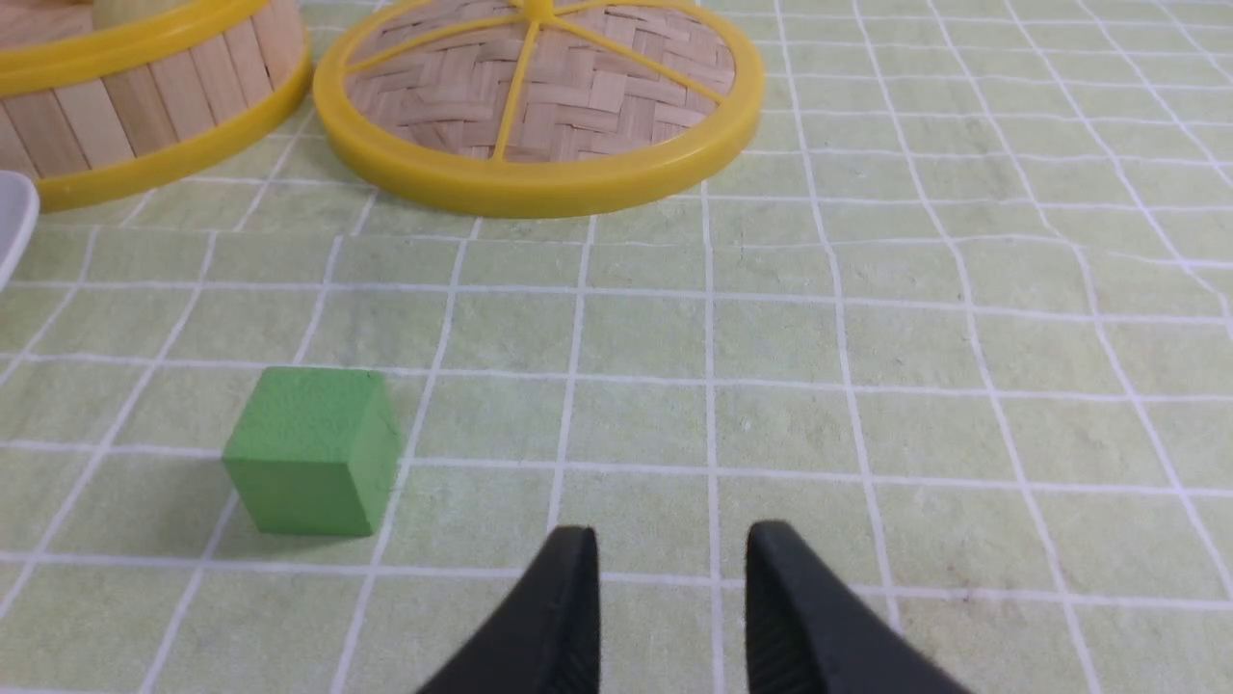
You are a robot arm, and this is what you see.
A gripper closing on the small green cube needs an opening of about 5.1cm.
